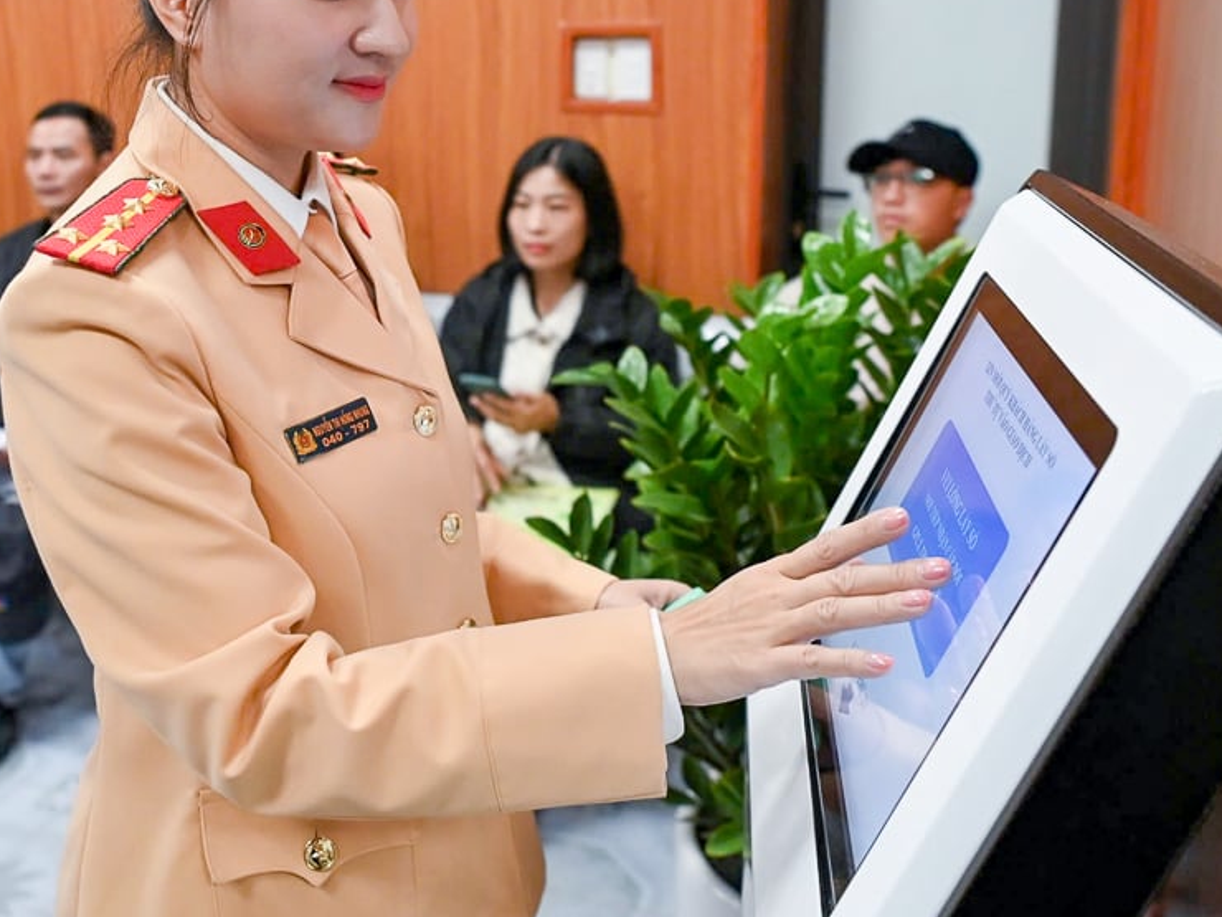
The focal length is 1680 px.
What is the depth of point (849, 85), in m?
3.29
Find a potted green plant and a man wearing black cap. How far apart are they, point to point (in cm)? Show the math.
Potted green plant: at (760, 445), depth ≈ 177.3 cm
Man wearing black cap: at (917, 182), depth ≈ 286.9 cm
Offset across the image ≈ 51.3 cm
Depth offset = 286.9 - 177.3 = 109.6 cm
Distance = √(offset across the image² + depth offset²) = √(51.3² + 109.6²) = 121.0 cm
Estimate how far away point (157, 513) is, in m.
1.27
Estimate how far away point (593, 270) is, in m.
3.05
